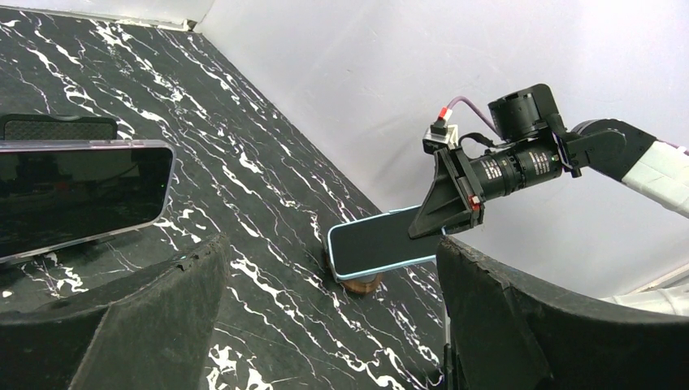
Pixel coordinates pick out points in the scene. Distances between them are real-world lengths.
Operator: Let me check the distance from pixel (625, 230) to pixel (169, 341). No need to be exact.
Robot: around 86 cm
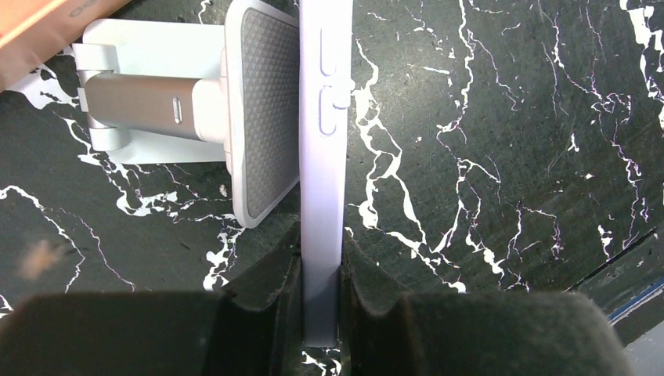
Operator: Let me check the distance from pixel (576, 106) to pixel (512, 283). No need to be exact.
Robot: around 14 cm
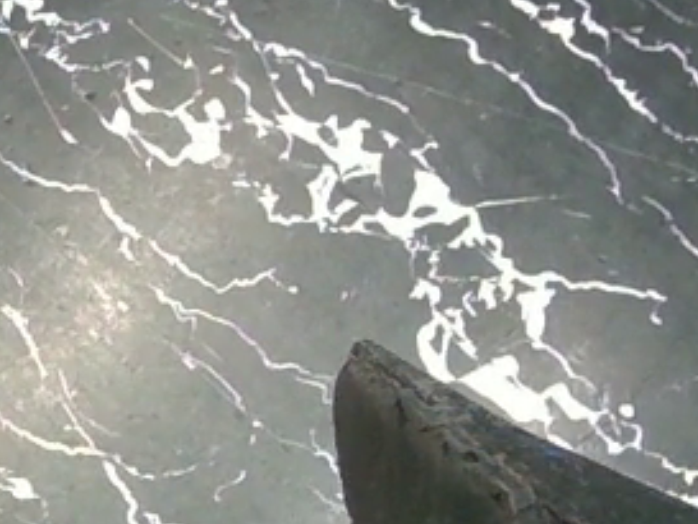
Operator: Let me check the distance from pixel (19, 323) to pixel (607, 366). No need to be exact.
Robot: around 20 cm
